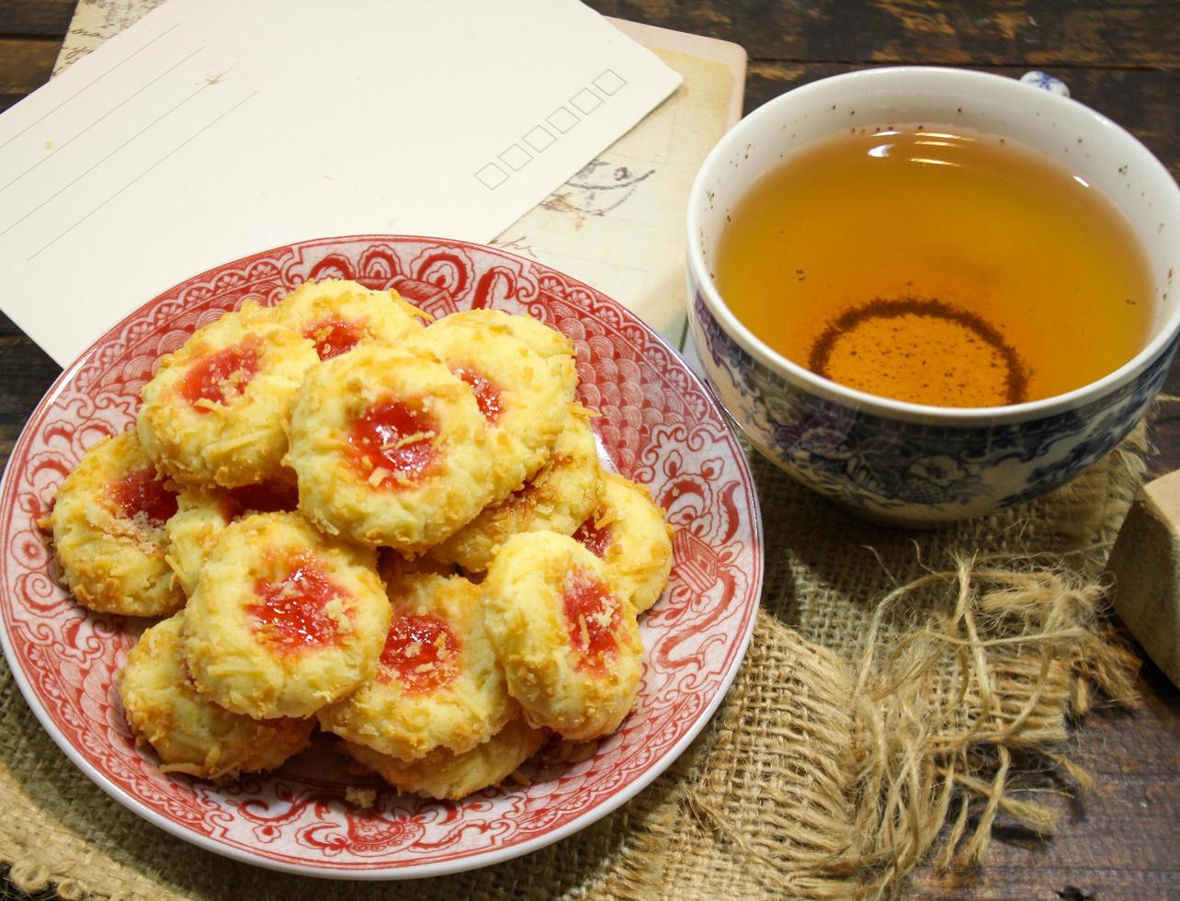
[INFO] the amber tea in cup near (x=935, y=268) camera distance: 392mm.
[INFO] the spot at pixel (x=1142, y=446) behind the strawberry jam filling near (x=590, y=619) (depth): 85mm.
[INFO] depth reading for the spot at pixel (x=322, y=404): 331mm.
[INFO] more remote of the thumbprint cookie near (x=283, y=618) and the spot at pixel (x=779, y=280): The spot at pixel (x=779, y=280).
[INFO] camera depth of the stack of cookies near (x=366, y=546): 336mm.
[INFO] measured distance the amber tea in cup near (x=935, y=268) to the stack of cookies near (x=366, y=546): 150mm.
